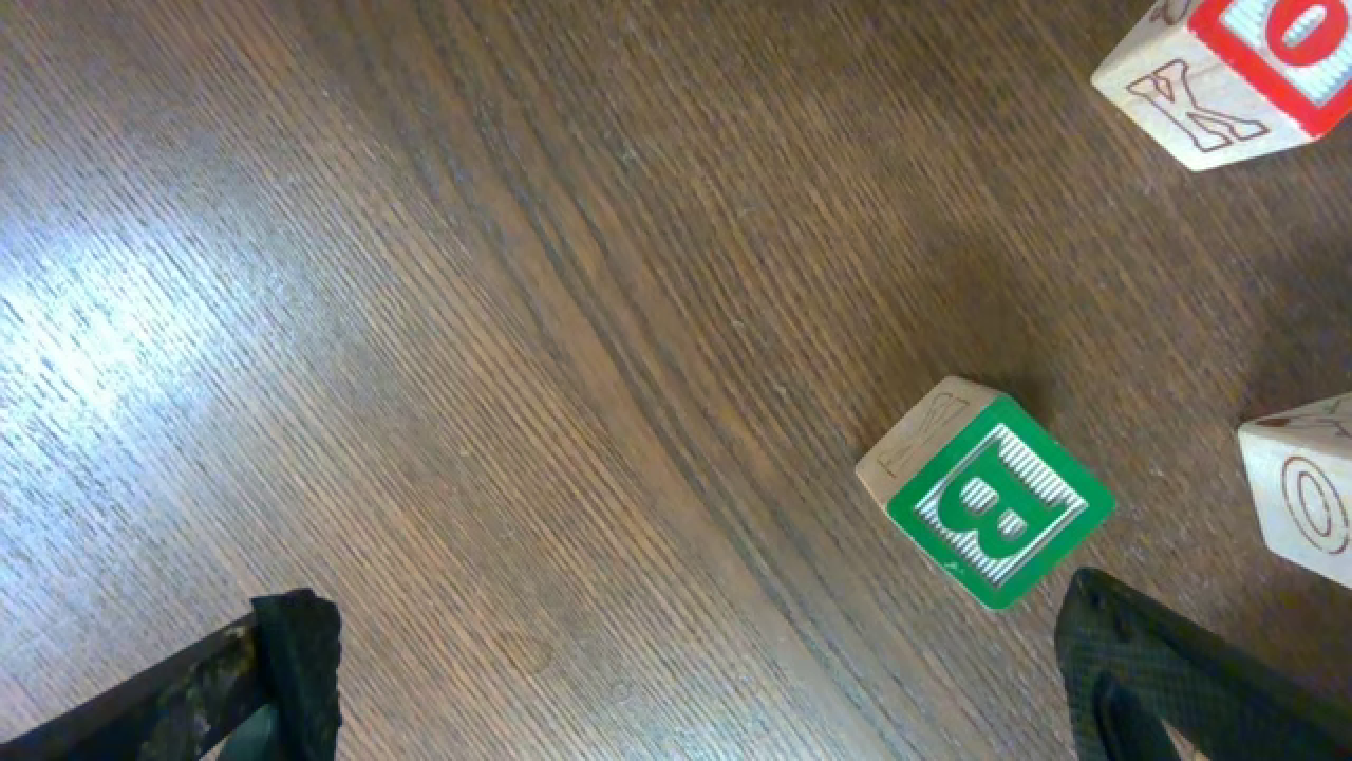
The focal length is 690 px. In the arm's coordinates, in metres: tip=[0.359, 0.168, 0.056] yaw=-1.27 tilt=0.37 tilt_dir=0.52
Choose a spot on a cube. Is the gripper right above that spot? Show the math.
Cube: at (1293, 442)
Going straight down, the gripper lands at: (706, 473)
Gap right in the image ≈ 0.146 m
Gap up in the image ≈ 0.012 m
Image right, in the arm's axes = (cos(yaw), sin(yaw)) = (cos(-1.27), sin(-1.27)) = (0.296, -0.955)
Image up, in the arm's axes = (-sin(yaw), cos(yaw)) = (0.955, 0.296)
Move = gap right · image right + gap up · image up = 0.146 · (0.296, -0.955) + 0.012 · (0.955, 0.296) = (0.055, -0.136) m
New position = tip + move = (0.359, 0.168) + (0.055, -0.136) = (0.414, 0.032) m
Length of the move = √(0.055² + (-0.136)²) = 0.147 m
Lined up (within 0.02 m)? 0.147 ≥ 0.02, so no
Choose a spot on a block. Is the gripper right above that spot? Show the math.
Block: at (1228, 72)
Going straight down, the gripper lands at: (706, 473)
Gap right in the image ≈ 0.111 m
Gap up in the image ≈ 0.095 m
Image right, in the arm's axes = (cos(yaw), sin(yaw)) = (cos(-1.27), sin(-1.27)) = (0.296, -0.955)
Image up, in the arm's axes = (-sin(yaw), cos(yaw)) = (0.955, 0.296)
Move = gap right · image right + gap up · image up = 0.111 · (0.296, -0.955) + 0.095 · (0.955, 0.296) = (0.124, -0.078) m
New position = tip + move = (0.359, 0.168) + (0.124, -0.078) = (0.483, 0.090) m
Length of the move = √(0.124² + (-0.078)²) = 0.146 m
Lined up (within 0.02 m)? 0.146 ≥ 0.02, so no
